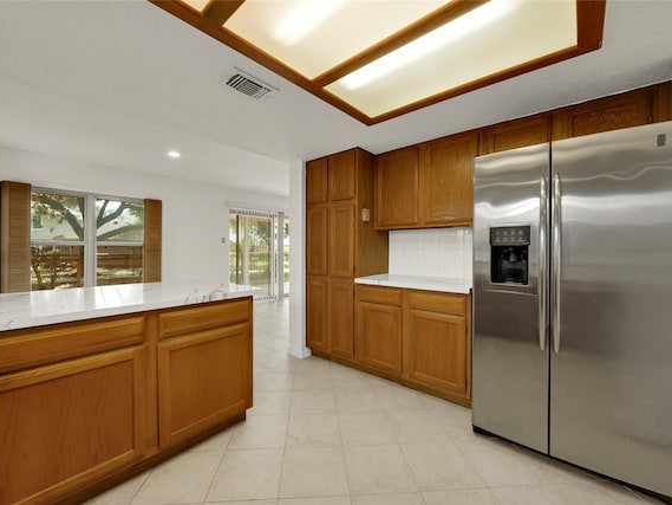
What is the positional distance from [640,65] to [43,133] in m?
4.93

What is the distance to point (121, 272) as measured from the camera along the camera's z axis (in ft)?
15.4

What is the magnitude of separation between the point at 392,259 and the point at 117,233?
4.23 m

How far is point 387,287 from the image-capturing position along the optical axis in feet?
9.01

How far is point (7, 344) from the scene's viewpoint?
45.5 inches

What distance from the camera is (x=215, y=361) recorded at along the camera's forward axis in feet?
6.10

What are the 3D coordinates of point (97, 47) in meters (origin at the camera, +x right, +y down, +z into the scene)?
(-1.21, -1.04, 1.50)

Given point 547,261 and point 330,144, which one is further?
point 330,144

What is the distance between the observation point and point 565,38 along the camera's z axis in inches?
61.4

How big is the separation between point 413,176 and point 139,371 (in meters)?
2.62

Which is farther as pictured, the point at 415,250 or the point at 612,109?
the point at 415,250

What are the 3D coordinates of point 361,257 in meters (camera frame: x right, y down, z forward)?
(0.26, 0.05, 3.06)

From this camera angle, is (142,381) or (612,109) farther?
(612,109)

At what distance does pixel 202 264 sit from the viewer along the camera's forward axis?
5434 mm

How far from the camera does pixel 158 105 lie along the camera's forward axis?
2.11 meters

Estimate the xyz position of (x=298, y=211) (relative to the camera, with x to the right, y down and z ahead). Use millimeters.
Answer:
(-440, -479, 3463)

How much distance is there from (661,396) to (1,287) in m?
5.86

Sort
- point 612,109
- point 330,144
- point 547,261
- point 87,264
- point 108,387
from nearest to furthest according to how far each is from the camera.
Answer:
1. point 108,387
2. point 547,261
3. point 612,109
4. point 330,144
5. point 87,264

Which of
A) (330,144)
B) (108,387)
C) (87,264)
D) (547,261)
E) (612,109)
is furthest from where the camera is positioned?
(87,264)

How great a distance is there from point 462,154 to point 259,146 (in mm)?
1878

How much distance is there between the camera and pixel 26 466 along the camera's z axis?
1205 millimetres

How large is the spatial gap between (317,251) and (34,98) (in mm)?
2704

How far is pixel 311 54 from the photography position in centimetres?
166
